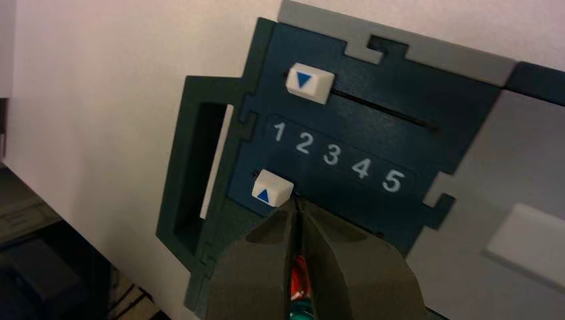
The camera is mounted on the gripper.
Give the pixel coordinates of the bottom slider.
[274, 187]

